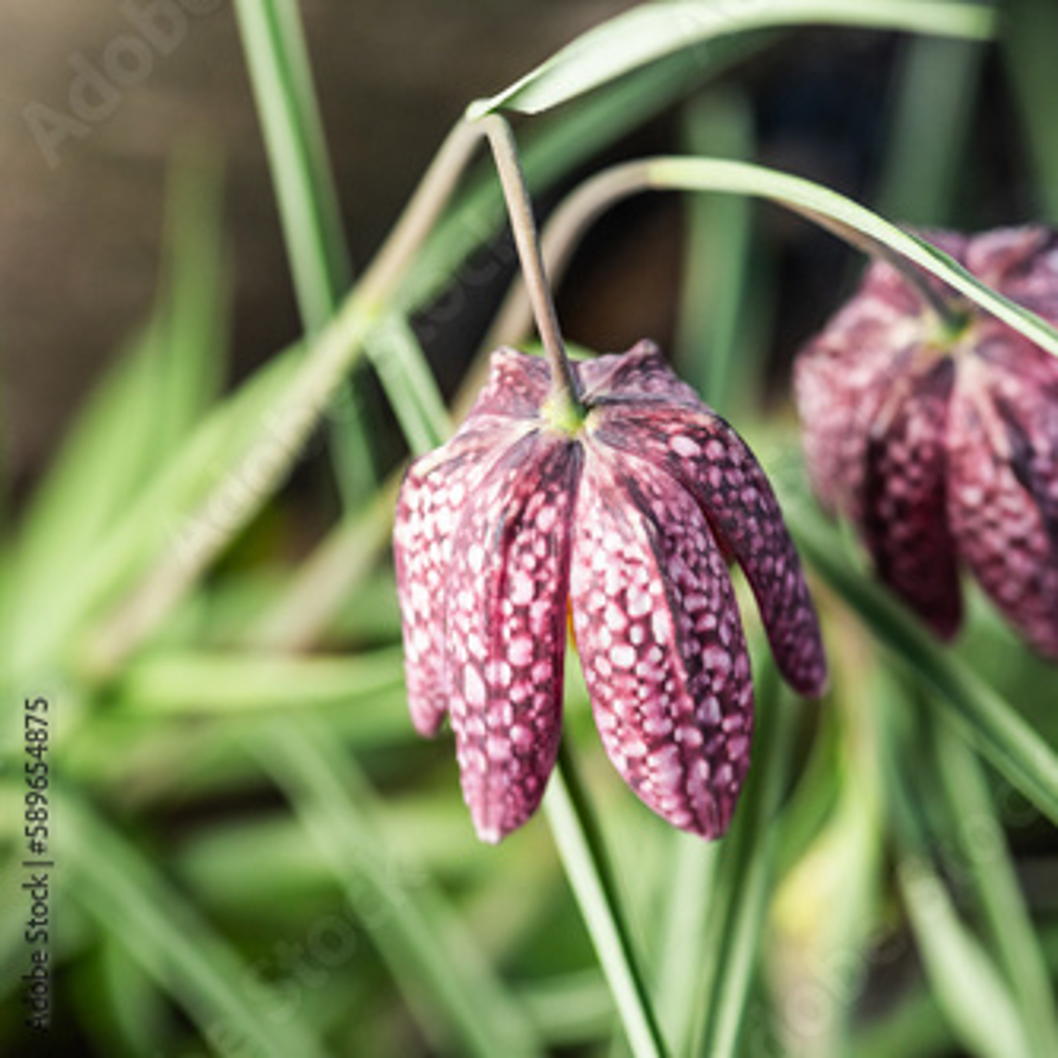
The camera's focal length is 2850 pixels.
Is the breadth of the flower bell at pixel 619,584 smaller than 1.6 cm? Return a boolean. false
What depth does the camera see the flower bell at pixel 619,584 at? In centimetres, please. approx. 23.5 cm
